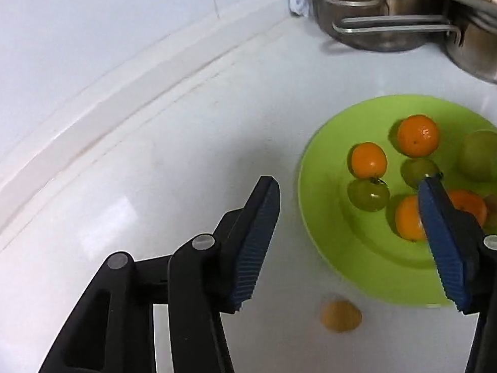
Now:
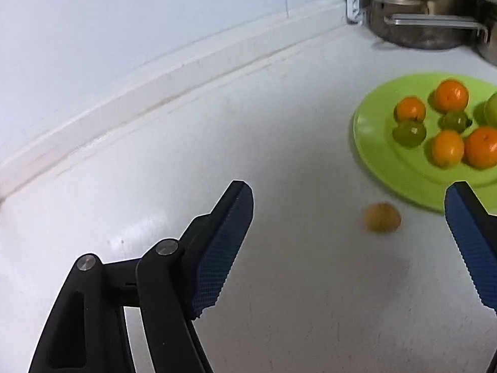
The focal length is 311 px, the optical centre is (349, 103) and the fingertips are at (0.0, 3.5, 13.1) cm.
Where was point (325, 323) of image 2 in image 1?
out of view
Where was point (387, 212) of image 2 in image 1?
[346, 311]
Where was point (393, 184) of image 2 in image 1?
[351, 270]
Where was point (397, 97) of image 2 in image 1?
[352, 138]
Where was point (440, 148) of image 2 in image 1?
[406, 221]
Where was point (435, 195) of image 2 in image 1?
[401, 282]
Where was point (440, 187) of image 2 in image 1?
[406, 265]
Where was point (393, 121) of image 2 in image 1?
[348, 172]
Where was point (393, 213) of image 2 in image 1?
[353, 311]
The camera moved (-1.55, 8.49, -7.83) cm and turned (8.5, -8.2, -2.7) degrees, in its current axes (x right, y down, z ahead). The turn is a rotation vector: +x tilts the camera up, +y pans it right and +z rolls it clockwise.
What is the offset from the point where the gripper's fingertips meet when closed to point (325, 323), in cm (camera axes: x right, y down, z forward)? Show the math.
Same point in image 1: out of view, so can't triangulate
Estimated depth: about 17.6 cm
Right of the camera: about -1.6 cm
Down from the camera: about 15.2 cm
Offset = (right, down, depth) - fingertips = (-1.6, 15.2, 17.6) - (0.0, 3.5, 13.1) = (-1.6, 11.7, 4.5) cm
Between the fingers? no
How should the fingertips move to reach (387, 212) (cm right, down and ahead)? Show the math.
Same point in image 1: (346, 311)
Lens distortion: too large to triangulate
Estimated depth: about 23.0 cm
Right of the camera: about 3.0 cm
Down from the camera: about 8.4 cm
Offset = (right, down, depth) - fingertips = (3.0, 8.4, 23.0) - (0.0, 3.5, 13.1) = (3.0, 4.9, 9.9) cm
Between the fingers? no
